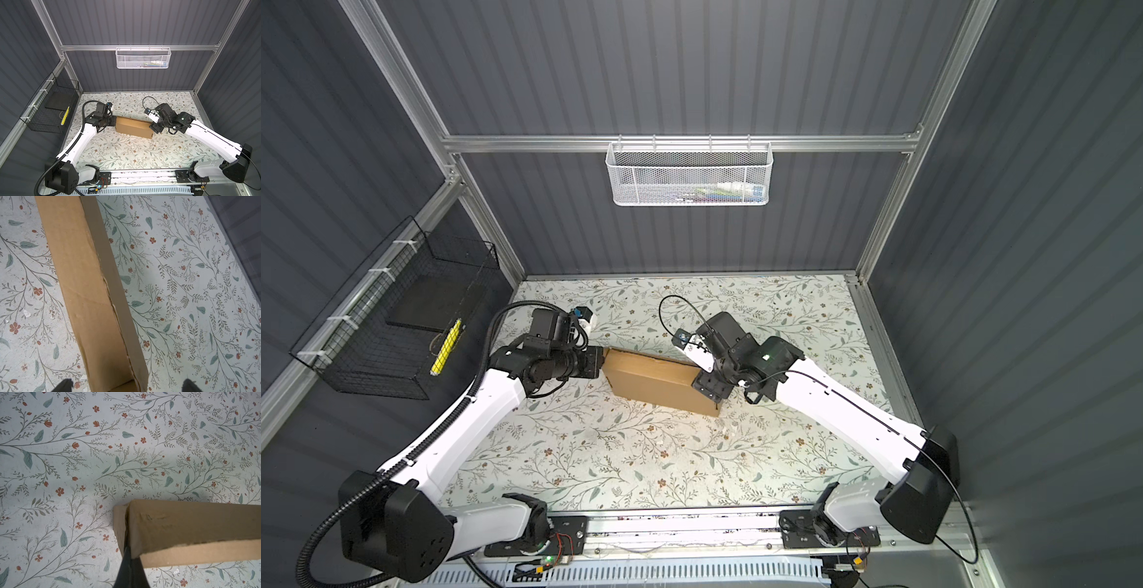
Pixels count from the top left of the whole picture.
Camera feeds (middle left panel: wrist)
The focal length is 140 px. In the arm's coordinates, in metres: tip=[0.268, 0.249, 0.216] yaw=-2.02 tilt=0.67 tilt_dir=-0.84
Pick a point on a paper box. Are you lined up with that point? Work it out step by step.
Paper box: pixel (86, 295)
Where the gripper would land if lowered straight down: (117, 375)
Gap right in the picture ≈ -0.027 m
Gap up in the picture ≈ 0.063 m
Picture right, in the arm's axes = (cos(yaw), sin(yaw)) = (cos(-2.02), sin(-2.02)) = (-0.434, -0.901)
Picture up, in the arm's axes = (-sin(yaw), cos(yaw)) = (0.901, -0.434)
Move = gap right × picture right + gap up × picture up = -0.027 × (-0.434, -0.901) + 0.063 × (0.901, -0.434) = (0.068, -0.003) m
New position = tip + move = (0.268, 0.249) + (0.068, -0.003) = (0.336, 0.246) m
Distance to move = √(0.068² + (-0.003)²) = 0.068 m
Lined up (within 0.02 m)? 0.068 ≥ 0.02, so no
